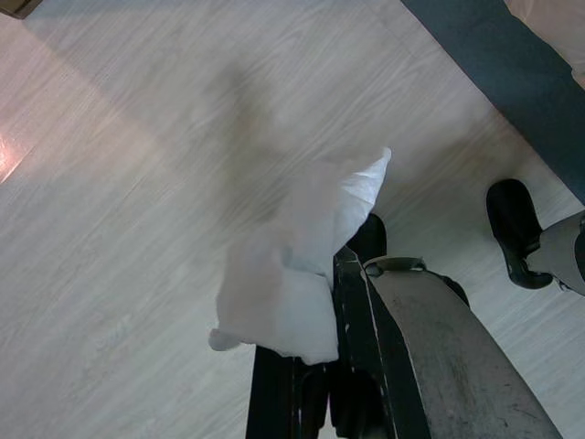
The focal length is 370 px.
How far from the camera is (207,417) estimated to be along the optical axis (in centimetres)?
70.1

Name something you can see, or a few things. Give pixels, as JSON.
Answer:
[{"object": "crumpled white tissue", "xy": [293, 266]}]

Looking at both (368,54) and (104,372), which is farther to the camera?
(104,372)

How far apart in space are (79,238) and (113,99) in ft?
0.85

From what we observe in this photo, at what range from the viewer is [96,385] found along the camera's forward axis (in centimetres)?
70.6

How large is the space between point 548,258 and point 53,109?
823 millimetres

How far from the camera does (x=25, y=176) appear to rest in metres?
0.66

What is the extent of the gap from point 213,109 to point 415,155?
1.146ft

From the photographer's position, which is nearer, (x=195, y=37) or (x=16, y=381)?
(x=195, y=37)

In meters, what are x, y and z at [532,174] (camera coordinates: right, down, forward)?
(0.391, -0.072, 0.608)

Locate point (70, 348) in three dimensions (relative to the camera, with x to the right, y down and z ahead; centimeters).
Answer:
(-43.1, 25.1, 69.9)

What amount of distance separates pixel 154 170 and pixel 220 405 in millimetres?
454

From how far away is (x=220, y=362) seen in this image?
687 millimetres

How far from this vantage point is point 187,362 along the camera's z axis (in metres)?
0.69

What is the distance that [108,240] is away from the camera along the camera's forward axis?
0.67 m

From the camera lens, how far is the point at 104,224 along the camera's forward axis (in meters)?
0.67

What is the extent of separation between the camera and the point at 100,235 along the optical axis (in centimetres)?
66.8
